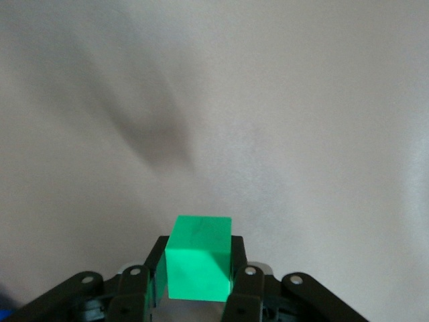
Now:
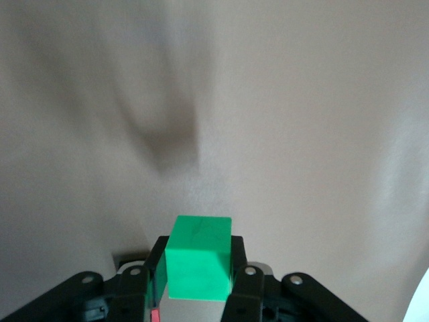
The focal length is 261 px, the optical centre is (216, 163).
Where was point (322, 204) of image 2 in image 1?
[366, 258]
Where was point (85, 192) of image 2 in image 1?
hidden
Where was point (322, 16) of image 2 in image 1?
[314, 130]
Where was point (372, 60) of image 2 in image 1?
[370, 143]
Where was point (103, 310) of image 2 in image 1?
on the gripper
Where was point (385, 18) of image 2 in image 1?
[369, 113]
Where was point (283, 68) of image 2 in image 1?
[294, 173]
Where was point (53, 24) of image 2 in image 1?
[128, 198]
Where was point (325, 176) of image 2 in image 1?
[360, 236]
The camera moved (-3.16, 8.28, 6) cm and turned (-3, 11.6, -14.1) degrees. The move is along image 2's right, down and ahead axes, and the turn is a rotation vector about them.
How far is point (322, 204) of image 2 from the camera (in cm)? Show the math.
Match in image 1: (366, 258)
Lens distortion: small
Without the rotation = (366, 258) rotated by (3, -11.6, 14.1) degrees = (278, 260)
Parallax in y = 260 − 204 = 56 px
Pixels from centre = 260 − 163 = 97 px
Depth = (focal length × move down − pixels from centre × move ahead) / parallax = (261 × 8.28 − 97 × 6) / 56 = (2161.08 − 582) / 56 = 1579.08 / 56 = 28.2 cm
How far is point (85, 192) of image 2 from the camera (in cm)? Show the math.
Match in image 1: hidden, so can't triangulate
Depth by eye ≈ 22.3 cm
